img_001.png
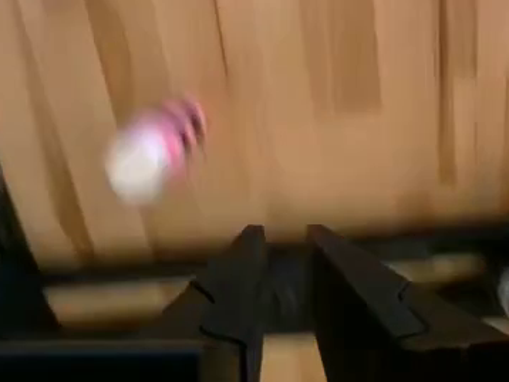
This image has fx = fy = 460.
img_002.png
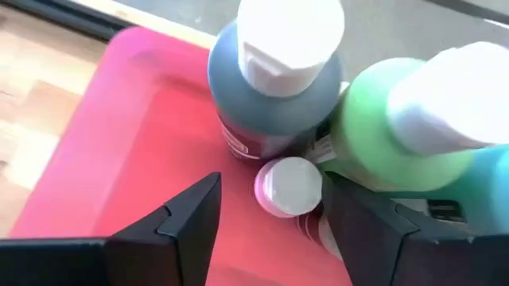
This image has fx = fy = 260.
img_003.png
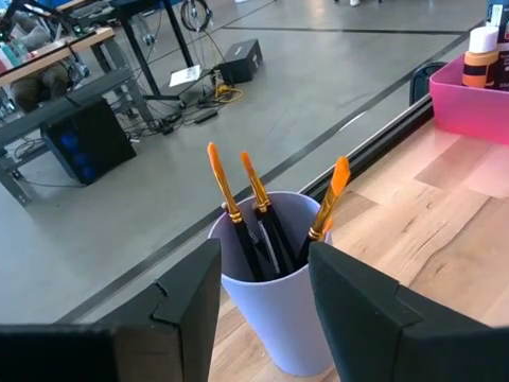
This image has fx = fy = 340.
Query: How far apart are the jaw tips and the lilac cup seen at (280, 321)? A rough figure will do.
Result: ~0.11 m
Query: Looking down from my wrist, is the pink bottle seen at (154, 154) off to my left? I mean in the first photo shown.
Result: Yes
